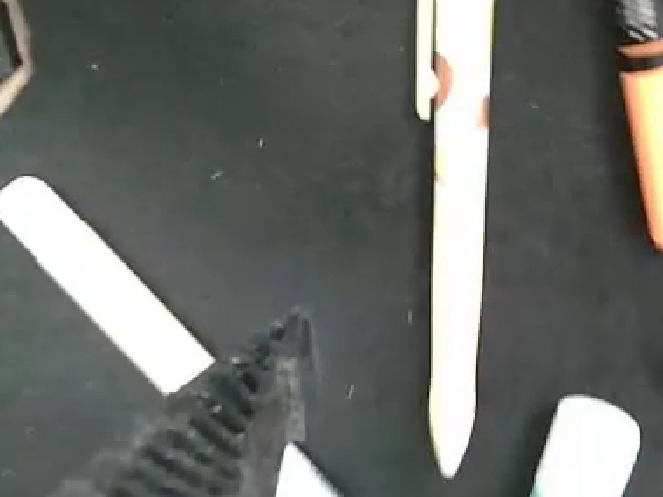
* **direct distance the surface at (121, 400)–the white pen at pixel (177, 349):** 0.020 m
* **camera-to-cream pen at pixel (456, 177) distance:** 0.179 m
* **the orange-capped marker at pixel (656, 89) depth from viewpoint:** 0.169 m
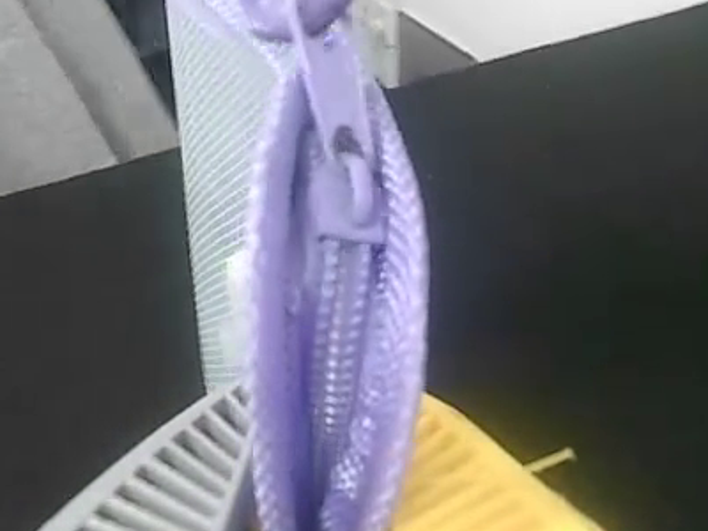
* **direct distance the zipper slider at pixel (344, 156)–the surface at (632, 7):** 0.944 m
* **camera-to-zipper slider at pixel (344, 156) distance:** 0.096 m
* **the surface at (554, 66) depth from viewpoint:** 0.516 m
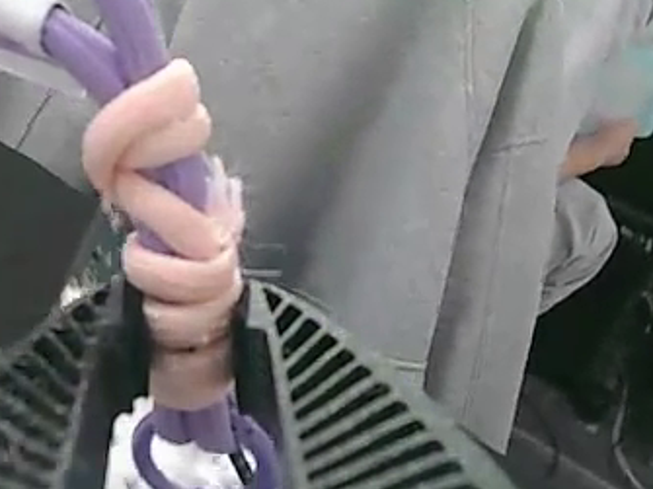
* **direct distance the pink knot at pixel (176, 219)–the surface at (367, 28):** 0.471 m
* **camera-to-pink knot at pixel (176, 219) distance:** 0.118 m
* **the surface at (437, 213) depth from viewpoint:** 0.603 m
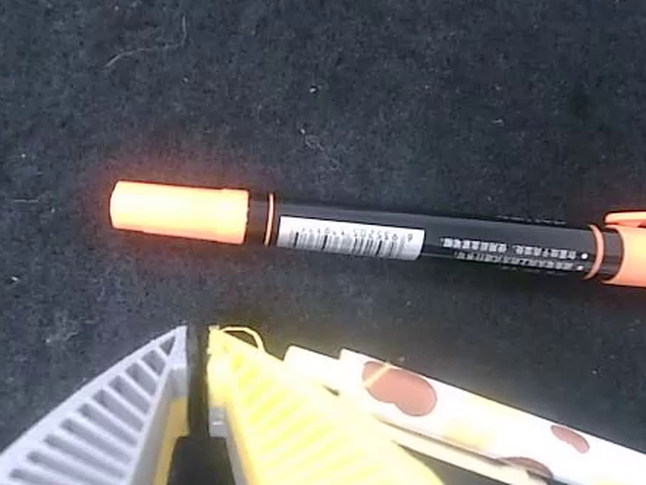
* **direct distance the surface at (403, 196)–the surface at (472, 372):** 0.044 m
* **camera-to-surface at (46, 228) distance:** 0.160 m
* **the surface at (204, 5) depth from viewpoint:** 0.168 m
